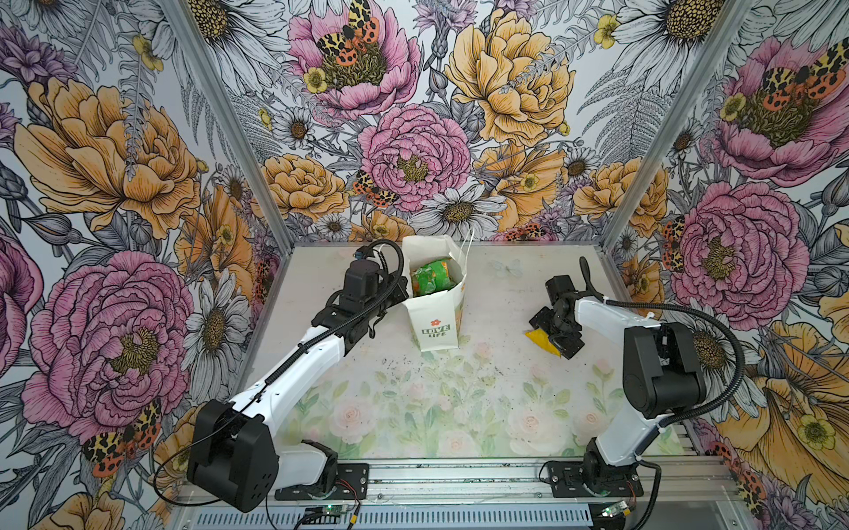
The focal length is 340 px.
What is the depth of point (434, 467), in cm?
78.9
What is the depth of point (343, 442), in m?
0.812
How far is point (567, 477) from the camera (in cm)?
75.3
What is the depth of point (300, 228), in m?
1.229
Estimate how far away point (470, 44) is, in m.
0.799
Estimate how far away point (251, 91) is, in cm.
86.6
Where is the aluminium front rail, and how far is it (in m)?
(493, 482), 0.769 m
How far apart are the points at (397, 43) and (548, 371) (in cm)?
92.0
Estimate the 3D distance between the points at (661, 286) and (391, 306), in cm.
81.2
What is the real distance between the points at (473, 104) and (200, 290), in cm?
83.8
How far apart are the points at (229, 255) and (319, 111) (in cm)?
46.7
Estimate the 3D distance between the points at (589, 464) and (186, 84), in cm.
120.2
